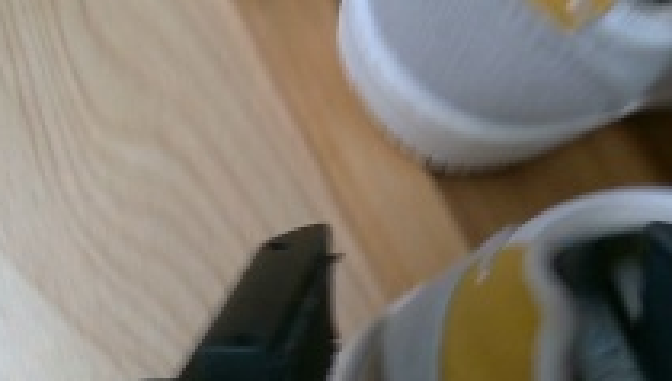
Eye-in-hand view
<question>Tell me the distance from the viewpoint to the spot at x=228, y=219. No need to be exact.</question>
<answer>16 cm</answer>
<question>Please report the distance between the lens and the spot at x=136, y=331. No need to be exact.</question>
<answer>15 cm</answer>
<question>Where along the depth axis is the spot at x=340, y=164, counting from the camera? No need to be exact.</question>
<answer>16 cm</answer>
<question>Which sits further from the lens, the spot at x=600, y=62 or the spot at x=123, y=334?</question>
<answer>the spot at x=123, y=334</answer>
